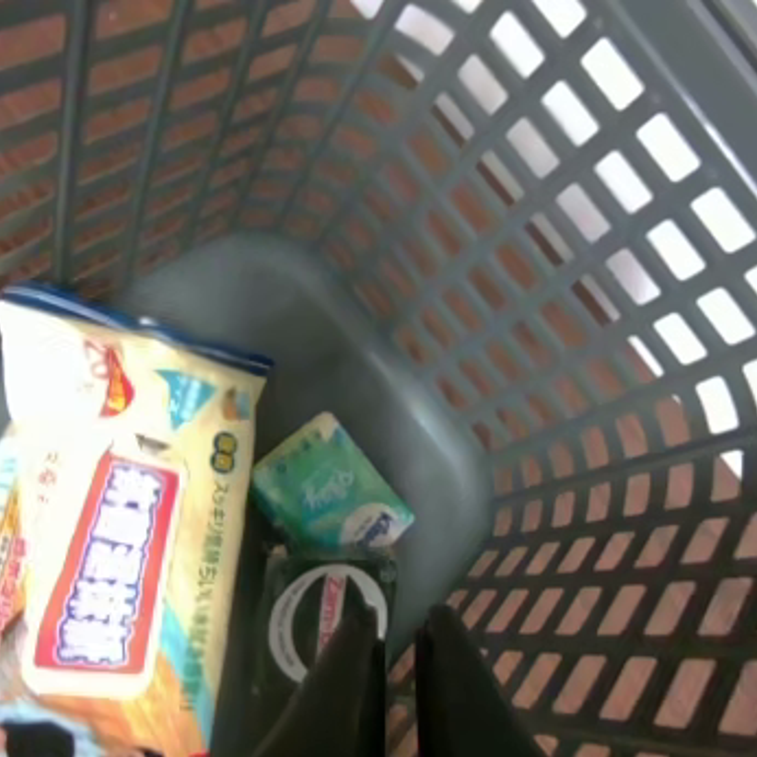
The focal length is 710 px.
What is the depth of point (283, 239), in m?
0.40
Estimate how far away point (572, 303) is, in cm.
33.7
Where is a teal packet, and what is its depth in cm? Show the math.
Pixel: (324, 495)
Edges: (282, 444), (366, 548)
Span in pixels = sqrt((366 - 282)^2 + (548 - 444)^2) = 134 px
Real span: about 6.7 cm
Distance from the camera = focal length * real span / span in pixels = 710 * 6.7 / 134 = 35.5 cm
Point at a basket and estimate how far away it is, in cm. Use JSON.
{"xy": [528, 208], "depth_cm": 32.4}
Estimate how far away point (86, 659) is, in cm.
26.1
